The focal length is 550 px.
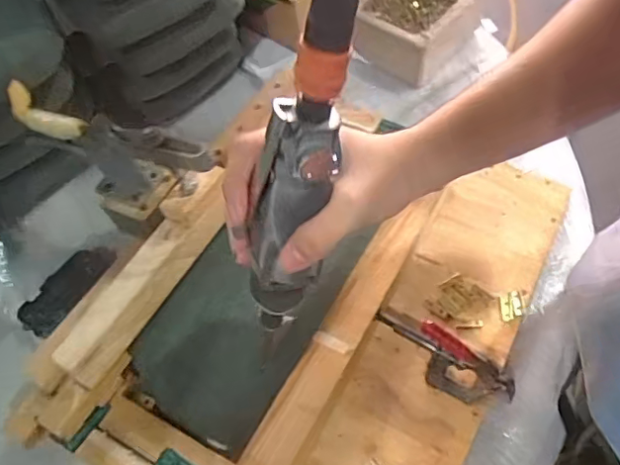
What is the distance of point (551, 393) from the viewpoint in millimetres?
561

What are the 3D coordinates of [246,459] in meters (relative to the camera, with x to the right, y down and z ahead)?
(-0.056, 0.202, 0.492)

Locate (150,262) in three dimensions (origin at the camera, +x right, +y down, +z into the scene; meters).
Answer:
(-0.157, 0.030, 0.551)

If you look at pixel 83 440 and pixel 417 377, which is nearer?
pixel 83 440

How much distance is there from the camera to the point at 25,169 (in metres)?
0.71

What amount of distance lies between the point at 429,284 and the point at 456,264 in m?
0.04

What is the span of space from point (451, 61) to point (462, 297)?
40.1 centimetres

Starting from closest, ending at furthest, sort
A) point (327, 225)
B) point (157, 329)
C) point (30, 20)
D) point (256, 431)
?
point (327, 225), point (256, 431), point (157, 329), point (30, 20)

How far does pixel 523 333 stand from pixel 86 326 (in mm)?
445

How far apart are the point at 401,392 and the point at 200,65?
0.51 m

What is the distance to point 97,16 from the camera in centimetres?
63.6

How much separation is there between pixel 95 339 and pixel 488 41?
0.69 metres

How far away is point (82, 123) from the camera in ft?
1.84

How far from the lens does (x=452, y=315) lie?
0.60 meters

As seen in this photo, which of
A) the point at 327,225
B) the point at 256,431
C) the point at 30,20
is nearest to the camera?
the point at 327,225

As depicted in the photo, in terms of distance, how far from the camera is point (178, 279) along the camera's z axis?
0.57 m

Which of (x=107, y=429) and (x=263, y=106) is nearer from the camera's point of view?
(x=107, y=429)

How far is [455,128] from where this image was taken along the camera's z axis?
0.38m

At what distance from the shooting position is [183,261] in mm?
569

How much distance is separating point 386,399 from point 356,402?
3.1 centimetres

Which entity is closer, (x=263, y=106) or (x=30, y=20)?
(x=263, y=106)

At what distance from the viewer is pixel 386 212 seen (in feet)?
1.18

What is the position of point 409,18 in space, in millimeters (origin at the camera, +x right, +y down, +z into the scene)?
(157, -337, 861)
